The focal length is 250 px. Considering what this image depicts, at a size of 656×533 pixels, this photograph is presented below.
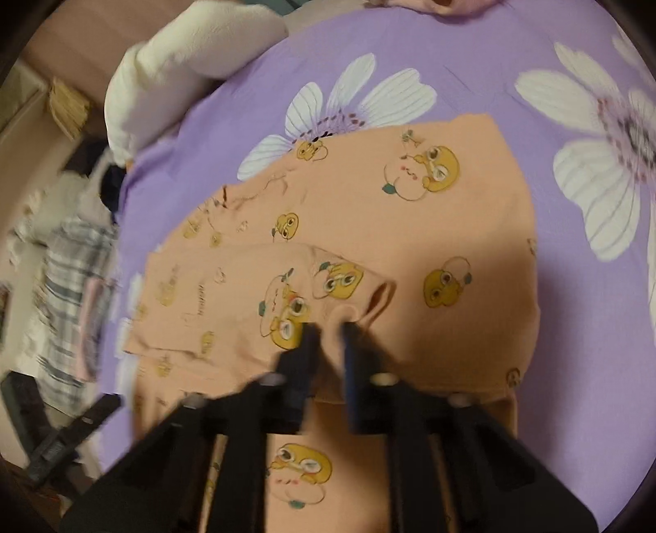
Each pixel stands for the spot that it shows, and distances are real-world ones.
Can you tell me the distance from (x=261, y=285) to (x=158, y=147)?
440 millimetres

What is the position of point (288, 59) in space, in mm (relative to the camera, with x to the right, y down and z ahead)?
(-56, -287, 254)

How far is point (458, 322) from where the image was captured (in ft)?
0.30

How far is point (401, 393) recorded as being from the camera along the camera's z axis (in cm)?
7.3

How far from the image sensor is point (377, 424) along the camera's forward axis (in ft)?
0.23

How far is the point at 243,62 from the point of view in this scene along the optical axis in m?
0.27

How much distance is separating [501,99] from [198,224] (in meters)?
0.32

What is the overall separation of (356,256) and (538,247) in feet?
0.32

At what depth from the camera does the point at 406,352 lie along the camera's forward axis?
10.1 centimetres

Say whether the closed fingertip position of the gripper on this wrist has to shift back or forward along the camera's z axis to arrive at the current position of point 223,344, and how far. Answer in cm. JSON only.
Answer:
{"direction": "forward", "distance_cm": 3.3}

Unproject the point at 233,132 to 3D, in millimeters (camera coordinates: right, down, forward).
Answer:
(-138, -196, 306)

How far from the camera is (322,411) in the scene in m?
0.11

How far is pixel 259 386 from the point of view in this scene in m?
0.08

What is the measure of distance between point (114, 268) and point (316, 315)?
0.72 metres

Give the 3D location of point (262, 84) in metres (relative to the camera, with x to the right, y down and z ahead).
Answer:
(-0.094, -0.259, 0.276)

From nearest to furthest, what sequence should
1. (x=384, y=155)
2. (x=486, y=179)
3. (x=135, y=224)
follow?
(x=486, y=179)
(x=384, y=155)
(x=135, y=224)

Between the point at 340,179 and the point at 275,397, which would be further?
the point at 340,179

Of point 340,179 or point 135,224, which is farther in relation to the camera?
point 135,224

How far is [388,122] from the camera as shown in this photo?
6.82 inches

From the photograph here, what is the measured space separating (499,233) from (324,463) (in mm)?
137

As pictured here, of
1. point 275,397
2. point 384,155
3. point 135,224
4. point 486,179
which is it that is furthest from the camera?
point 135,224

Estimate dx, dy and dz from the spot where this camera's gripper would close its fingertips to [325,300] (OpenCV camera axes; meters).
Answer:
(-0.003, -0.020, 0.000)

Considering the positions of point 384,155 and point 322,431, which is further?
point 384,155

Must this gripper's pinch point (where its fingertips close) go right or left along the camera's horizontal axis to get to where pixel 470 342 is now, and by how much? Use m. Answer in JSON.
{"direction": "right", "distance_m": 0.055}

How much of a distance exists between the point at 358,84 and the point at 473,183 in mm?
176

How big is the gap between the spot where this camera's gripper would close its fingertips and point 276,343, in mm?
34

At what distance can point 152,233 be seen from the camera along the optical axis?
36.9 cm
